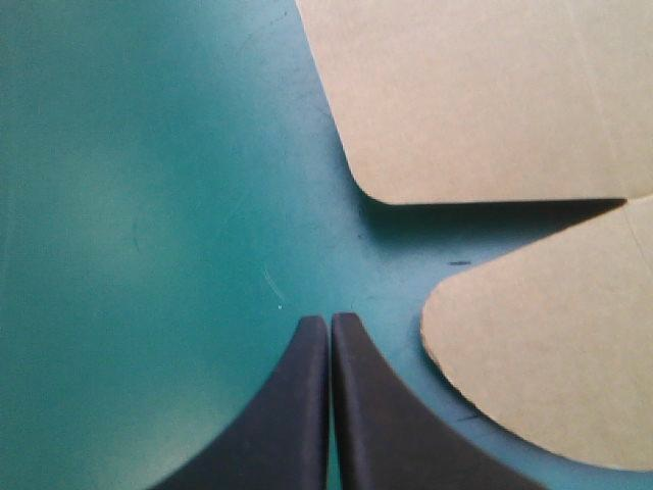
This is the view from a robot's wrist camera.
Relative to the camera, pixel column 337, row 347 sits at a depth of 99 millimeters.
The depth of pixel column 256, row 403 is 80 millimeters.
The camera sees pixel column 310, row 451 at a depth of 66 millimeters.
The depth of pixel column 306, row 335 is 104 millimeters.
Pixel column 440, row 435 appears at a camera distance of 70 millimeters.
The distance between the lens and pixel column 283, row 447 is 67 millimeters.
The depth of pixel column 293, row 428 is 73 millimeters.
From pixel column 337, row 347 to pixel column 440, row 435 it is 32 millimeters.
